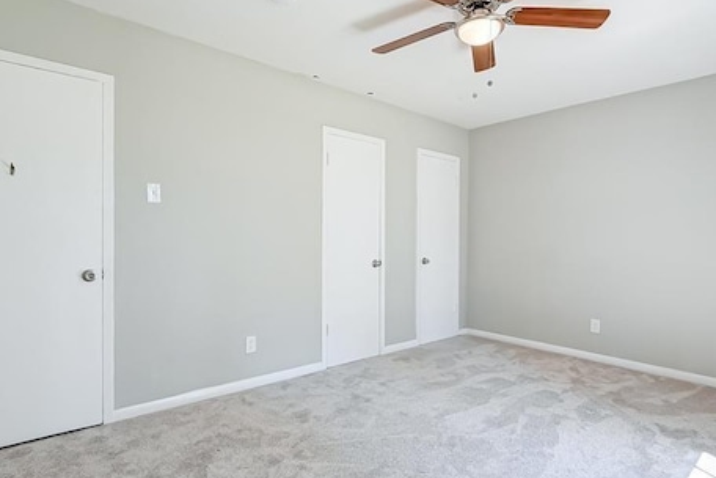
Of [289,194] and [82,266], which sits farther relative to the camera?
[289,194]

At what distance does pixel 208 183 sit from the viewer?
10.1ft

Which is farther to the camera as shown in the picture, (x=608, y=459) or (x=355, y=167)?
(x=355, y=167)

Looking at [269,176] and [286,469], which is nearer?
[286,469]

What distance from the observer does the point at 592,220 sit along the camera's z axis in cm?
398

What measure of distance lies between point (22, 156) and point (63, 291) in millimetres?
782

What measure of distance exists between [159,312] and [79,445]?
0.84 metres

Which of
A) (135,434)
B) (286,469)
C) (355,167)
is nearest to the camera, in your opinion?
(286,469)

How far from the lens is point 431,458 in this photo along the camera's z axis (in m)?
2.18

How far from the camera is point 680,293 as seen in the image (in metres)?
3.42

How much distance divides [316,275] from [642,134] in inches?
125

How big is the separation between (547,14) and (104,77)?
8.42ft

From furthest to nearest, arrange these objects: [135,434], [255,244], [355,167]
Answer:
[355,167], [255,244], [135,434]

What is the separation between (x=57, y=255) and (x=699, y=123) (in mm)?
4732

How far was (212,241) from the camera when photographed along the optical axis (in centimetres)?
309

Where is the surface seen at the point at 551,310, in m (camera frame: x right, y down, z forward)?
(2.03, 0.75, 4.27)

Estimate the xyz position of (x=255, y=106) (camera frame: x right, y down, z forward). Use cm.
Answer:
(-79, -103, 329)

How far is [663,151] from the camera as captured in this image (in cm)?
353

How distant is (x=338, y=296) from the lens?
12.5ft

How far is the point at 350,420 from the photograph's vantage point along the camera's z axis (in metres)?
2.65

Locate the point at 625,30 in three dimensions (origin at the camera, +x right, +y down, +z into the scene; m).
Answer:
(1.73, -1.34, 2.64)

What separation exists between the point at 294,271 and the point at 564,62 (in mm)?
2668

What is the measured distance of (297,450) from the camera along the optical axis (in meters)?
2.29
